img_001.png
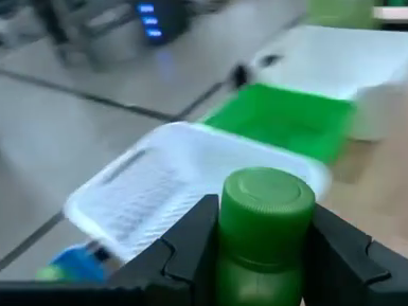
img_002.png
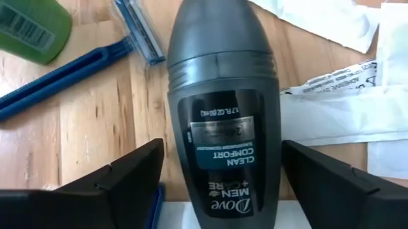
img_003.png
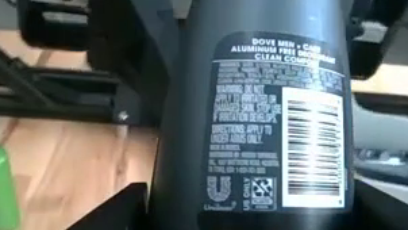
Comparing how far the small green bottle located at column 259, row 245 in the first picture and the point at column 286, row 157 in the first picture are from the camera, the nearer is the small green bottle located at column 259, row 245 in the first picture.
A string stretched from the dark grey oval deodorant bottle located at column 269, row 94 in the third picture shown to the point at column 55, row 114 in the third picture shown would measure 0.428 m.
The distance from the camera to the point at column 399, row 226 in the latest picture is 0.078 m.
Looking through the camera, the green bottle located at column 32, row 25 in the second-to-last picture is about 0.105 m away.
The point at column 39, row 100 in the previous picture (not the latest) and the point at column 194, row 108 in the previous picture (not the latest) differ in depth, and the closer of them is the point at column 194, row 108 in the previous picture (not the latest).
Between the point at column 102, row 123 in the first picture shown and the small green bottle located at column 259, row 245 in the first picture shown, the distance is 2.639 m.
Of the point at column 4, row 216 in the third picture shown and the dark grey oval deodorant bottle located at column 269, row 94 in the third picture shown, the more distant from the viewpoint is the point at column 4, row 216 in the third picture shown.
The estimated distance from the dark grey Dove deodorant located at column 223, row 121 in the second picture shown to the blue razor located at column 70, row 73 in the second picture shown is 0.095 m.
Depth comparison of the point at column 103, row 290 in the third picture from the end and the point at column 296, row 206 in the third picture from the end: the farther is the point at column 296, row 206 in the third picture from the end.
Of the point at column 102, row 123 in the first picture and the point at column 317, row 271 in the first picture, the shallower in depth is the point at column 317, row 271 in the first picture.
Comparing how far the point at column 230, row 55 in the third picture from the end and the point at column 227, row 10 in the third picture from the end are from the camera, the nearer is the point at column 230, row 55 in the third picture from the end.
